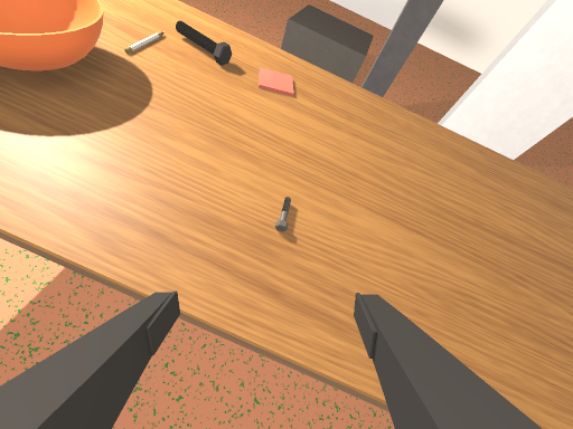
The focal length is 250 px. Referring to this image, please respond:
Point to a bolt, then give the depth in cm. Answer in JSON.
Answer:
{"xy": [283, 215], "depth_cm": 27.8}

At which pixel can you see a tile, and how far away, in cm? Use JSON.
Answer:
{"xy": [275, 82], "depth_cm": 45.0}

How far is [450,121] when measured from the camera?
6.688 ft

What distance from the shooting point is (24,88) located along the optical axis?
0.289m

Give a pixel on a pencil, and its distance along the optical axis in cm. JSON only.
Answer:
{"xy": [143, 43], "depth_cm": 40.3}

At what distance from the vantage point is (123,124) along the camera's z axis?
30.0cm

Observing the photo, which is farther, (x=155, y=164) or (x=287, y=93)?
(x=287, y=93)

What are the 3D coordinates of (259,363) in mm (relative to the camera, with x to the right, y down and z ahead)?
(-88, 480, 789)

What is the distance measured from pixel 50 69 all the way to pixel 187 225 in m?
0.280

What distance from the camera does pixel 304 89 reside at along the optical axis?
1.563 ft

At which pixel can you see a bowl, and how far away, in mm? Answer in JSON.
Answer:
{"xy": [45, 21], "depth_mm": 347}

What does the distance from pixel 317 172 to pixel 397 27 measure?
153.9 cm

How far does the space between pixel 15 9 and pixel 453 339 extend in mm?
685

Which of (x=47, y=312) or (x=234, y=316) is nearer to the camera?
(x=234, y=316)

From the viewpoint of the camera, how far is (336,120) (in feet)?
1.461

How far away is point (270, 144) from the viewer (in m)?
0.356

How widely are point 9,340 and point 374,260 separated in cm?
96.8

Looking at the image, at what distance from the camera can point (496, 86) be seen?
1780 mm

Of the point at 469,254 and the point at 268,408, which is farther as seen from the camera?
the point at 268,408

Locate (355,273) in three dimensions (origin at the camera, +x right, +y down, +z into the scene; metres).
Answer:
(0.076, 0.065, 0.273)

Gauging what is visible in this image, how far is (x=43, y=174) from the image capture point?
0.237 metres
